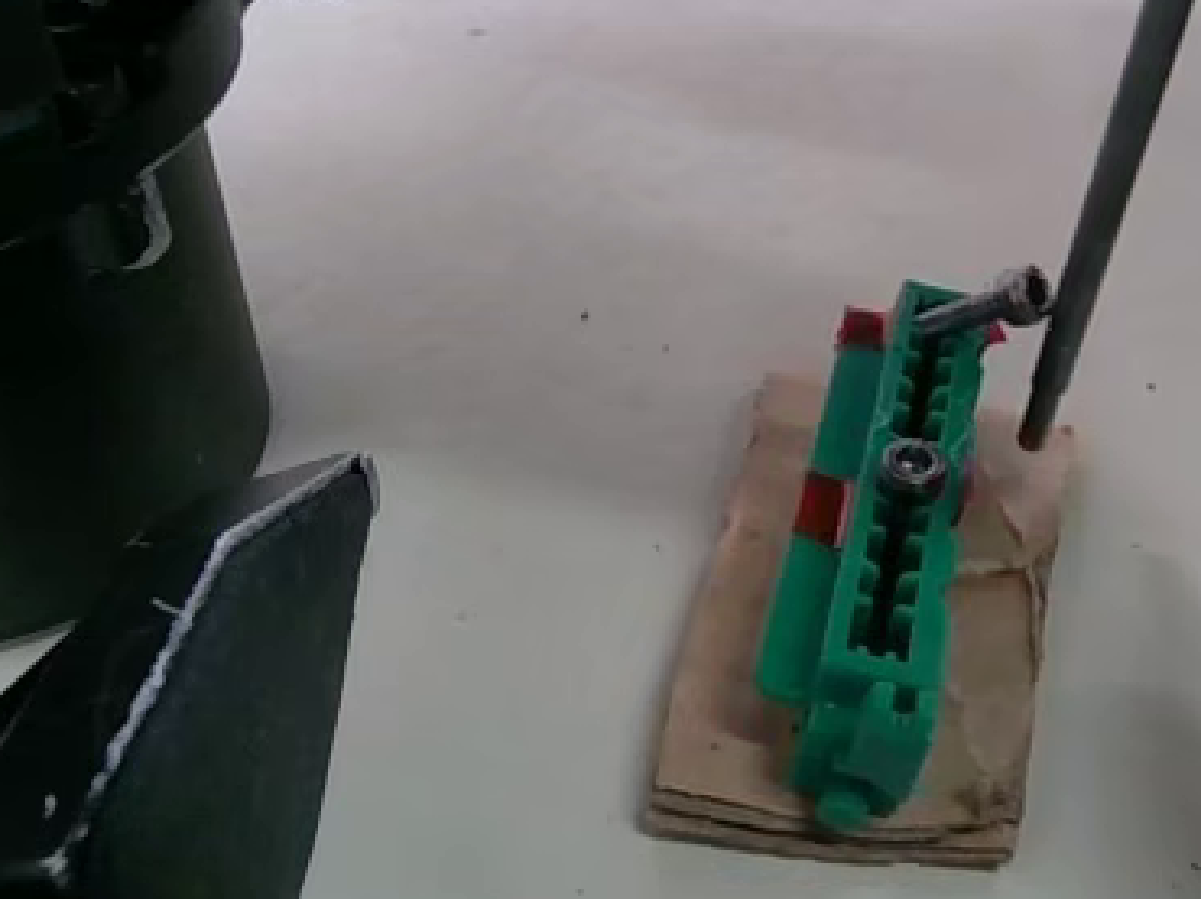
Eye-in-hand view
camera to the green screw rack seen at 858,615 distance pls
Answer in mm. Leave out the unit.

94

